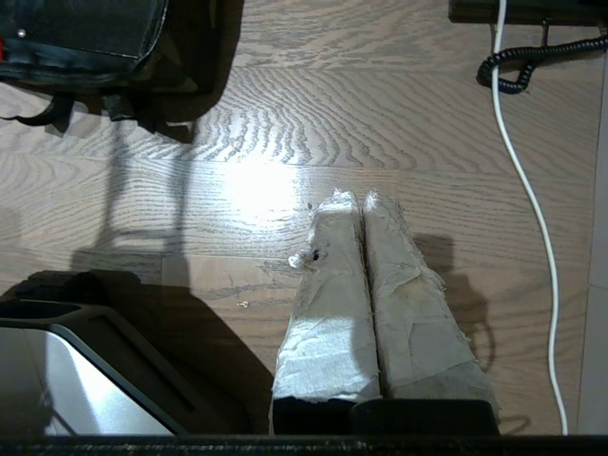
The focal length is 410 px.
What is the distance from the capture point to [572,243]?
0.554m

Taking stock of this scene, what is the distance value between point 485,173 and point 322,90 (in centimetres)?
25.4

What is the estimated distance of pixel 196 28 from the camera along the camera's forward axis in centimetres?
50.2

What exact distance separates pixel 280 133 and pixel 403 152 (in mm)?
174

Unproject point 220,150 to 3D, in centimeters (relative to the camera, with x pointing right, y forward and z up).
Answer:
(-11.7, 57.8, 10.8)

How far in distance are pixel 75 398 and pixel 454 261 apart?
1.539 feet

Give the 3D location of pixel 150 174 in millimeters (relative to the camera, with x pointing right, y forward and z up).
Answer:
(-216, 585, 75)

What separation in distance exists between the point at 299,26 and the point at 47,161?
40.3cm

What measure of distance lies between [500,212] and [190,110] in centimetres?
45.7

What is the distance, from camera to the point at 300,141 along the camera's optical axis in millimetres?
571

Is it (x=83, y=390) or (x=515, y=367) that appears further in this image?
(x=515, y=367)

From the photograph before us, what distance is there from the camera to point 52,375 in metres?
0.366

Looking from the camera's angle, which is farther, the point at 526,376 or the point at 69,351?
the point at 526,376

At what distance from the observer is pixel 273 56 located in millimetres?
569

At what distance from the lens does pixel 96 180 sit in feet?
1.934

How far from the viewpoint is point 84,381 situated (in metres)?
0.364

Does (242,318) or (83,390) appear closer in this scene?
(83,390)

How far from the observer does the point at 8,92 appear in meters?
0.593

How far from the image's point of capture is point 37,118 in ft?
1.906

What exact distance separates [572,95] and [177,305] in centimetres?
62.8

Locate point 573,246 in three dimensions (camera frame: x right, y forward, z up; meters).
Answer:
(0.381, 0.555, -0.026)
